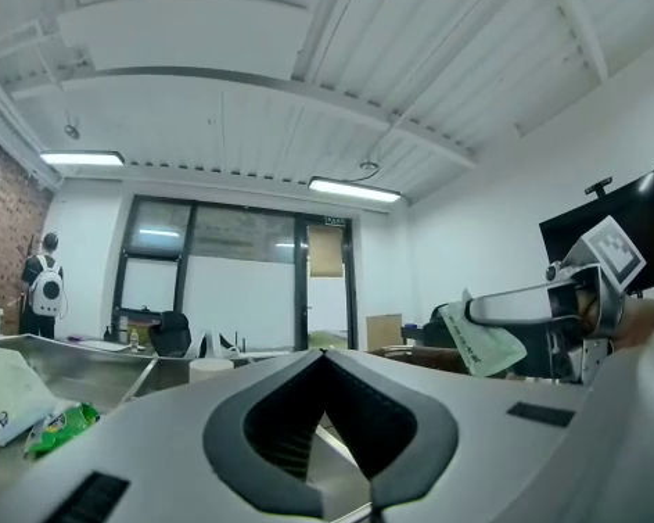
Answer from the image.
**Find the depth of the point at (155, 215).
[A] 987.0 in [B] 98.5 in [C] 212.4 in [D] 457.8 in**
B

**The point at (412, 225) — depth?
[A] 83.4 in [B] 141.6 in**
B

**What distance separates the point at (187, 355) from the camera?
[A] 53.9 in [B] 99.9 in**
A

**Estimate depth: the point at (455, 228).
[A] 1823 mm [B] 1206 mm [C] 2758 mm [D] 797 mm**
C

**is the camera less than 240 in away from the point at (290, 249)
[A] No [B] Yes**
B

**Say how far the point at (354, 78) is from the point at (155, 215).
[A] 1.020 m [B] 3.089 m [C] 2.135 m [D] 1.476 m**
B

